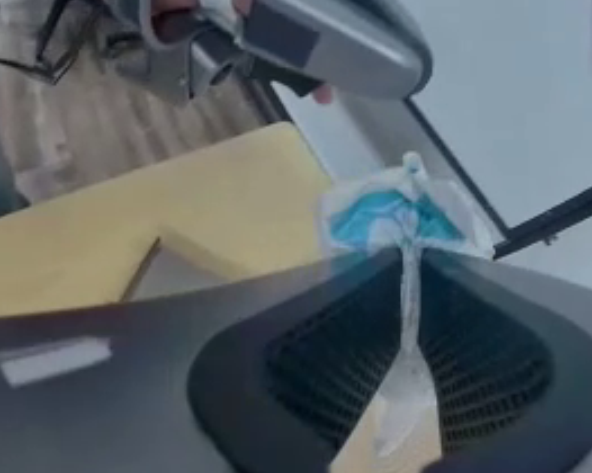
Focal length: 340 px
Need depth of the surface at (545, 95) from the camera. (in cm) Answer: The camera sees the surface at (545, 95) at a depth of 36.3cm.
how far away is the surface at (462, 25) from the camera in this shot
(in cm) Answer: The range from the camera to the surface at (462, 25) is 40.4cm.
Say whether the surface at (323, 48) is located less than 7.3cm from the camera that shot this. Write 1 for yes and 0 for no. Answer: 0
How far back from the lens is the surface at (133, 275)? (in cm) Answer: Measured from the camera, the surface at (133, 275) is 44.4cm away.
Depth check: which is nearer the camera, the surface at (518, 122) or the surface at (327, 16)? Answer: In the depth comparison of the surface at (518, 122) and the surface at (327, 16), the closer one is the surface at (327, 16).
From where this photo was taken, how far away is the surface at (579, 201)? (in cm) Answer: The range from the camera to the surface at (579, 201) is 41.3cm.
